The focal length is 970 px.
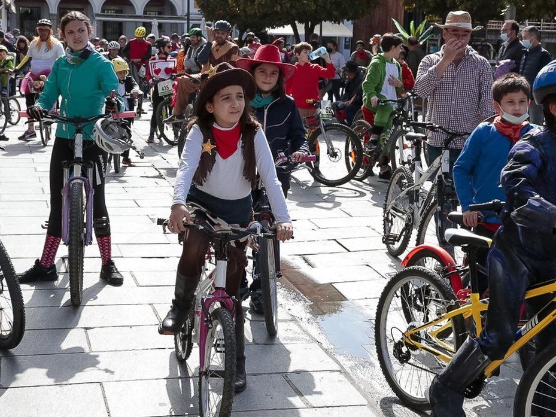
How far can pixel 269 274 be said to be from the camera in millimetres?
5061

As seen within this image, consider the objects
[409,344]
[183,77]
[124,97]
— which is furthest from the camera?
[183,77]

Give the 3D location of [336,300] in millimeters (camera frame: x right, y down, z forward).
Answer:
(379, 602, 6388)

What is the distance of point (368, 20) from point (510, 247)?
130 ft

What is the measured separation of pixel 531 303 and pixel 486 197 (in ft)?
3.56

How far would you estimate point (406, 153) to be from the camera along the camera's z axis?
42.1ft

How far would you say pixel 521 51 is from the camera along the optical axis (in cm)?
1352

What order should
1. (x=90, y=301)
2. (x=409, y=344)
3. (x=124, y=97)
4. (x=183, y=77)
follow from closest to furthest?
(x=409, y=344) < (x=90, y=301) < (x=124, y=97) < (x=183, y=77)

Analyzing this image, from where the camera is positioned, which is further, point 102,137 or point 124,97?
point 124,97

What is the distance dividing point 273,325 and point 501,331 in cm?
181

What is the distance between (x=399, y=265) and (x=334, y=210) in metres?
2.44

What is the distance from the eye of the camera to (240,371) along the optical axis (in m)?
4.36

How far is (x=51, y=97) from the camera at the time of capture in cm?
669

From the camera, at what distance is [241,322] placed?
4419 mm

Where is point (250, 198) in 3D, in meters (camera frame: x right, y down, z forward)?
(-0.14, -0.05, 4.81)

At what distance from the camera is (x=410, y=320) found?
456 centimetres

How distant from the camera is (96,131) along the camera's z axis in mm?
6202

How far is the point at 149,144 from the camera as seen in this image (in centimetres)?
1574

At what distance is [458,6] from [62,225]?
25.8 metres

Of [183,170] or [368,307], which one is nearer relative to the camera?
[183,170]

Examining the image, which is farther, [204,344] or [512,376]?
[512,376]

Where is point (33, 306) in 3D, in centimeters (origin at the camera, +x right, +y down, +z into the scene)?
(-152, 61, 596)

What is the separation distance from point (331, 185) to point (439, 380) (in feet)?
23.8
